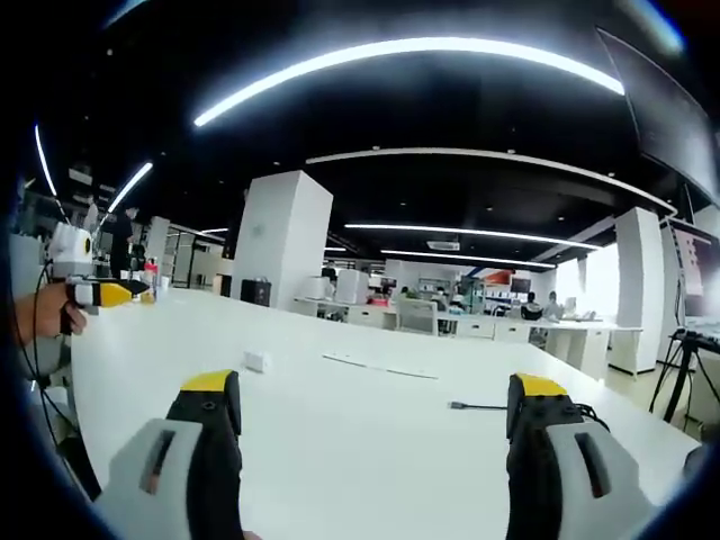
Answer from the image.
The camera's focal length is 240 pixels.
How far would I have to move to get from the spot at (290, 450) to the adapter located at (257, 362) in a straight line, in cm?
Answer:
roughly 24.4 centimeters
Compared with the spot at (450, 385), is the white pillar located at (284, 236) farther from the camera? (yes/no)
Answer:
yes
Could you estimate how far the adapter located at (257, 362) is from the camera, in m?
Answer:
roughly 0.397 meters
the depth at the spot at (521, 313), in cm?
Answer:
roughly 282.8 centimeters
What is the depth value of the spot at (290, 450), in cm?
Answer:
roughly 19.4 centimeters
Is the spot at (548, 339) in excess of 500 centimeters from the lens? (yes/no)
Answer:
no
